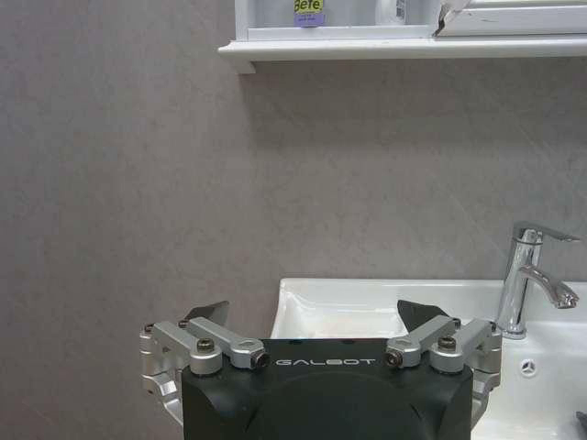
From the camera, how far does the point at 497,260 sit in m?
0.652

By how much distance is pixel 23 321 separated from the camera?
2.396ft

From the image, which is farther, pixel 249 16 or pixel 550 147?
pixel 550 147

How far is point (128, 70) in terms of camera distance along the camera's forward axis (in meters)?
0.616

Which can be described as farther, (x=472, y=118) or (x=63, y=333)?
(x=63, y=333)

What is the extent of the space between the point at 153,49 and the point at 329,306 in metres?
0.535

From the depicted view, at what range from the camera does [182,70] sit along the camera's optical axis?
611mm

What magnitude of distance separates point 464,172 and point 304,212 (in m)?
0.285

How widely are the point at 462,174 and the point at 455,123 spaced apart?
8.8 centimetres

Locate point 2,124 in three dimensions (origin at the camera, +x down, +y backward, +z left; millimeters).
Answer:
(-182, -646, 529)

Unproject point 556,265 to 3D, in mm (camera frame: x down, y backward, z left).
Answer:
(74, -648, -476)

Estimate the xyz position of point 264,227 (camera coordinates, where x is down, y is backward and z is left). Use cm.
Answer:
(0.5, -66.1, 5.5)

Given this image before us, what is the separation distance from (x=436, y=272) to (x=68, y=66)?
749 millimetres

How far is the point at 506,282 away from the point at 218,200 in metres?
0.509

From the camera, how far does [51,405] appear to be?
0.773 metres

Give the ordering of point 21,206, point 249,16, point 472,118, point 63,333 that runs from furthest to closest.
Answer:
point 63,333 > point 21,206 > point 472,118 > point 249,16

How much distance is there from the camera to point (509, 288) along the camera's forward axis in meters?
0.578

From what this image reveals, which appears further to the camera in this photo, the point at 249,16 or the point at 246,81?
the point at 246,81

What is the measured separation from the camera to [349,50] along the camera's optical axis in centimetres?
48.2

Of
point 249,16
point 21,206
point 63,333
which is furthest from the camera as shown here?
point 63,333

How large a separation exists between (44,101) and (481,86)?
0.753 m

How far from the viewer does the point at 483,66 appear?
0.583 m

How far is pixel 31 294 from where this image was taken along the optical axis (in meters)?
0.716
